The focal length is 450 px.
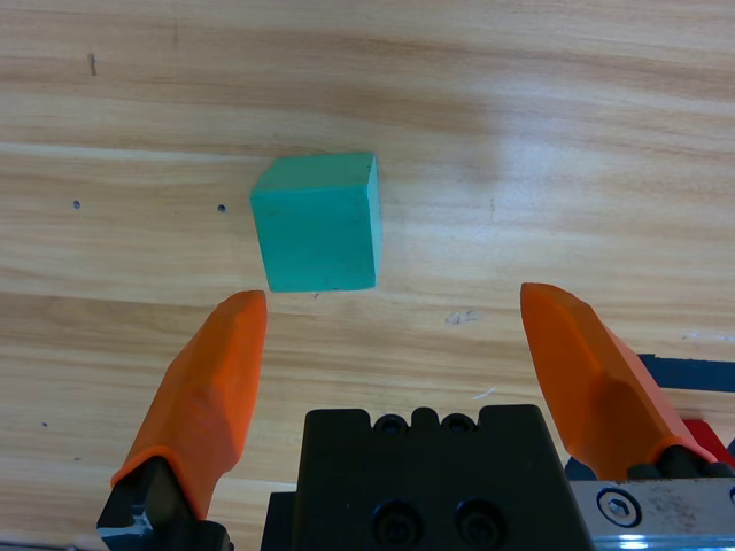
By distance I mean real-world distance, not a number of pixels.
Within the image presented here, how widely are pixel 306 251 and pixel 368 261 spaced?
22 millimetres

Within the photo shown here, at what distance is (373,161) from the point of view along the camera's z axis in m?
0.17

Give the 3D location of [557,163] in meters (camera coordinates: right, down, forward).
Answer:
(0.075, -0.045, 0.177)

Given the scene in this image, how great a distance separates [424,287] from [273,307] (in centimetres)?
7.4

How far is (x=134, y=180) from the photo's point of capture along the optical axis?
7.62 inches

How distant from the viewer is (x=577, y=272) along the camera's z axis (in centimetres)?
20.1

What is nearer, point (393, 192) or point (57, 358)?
point (393, 192)

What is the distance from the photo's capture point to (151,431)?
8.6 cm

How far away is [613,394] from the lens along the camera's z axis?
0.09 metres

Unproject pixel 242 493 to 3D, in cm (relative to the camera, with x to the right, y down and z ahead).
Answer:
(-8.5, 14.7, 30.7)

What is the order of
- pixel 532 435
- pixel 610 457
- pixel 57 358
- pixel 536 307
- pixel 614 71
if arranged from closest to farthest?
pixel 532 435 < pixel 610 457 < pixel 536 307 < pixel 614 71 < pixel 57 358

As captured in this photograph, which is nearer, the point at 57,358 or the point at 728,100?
the point at 728,100

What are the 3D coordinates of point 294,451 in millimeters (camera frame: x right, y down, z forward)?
(-45, 107, 280)

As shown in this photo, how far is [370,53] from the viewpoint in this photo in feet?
0.53

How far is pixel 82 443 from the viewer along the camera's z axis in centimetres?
29.2

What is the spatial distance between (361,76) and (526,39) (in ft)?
0.19

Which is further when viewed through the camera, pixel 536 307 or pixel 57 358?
pixel 57 358

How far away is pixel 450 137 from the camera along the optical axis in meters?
0.17

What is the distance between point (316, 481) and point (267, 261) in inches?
4.12

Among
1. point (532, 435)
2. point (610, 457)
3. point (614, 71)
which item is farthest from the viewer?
point (614, 71)

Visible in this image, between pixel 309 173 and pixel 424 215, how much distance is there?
0.06 m

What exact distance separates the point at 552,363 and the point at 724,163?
4.83 inches

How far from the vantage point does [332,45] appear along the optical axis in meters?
0.16
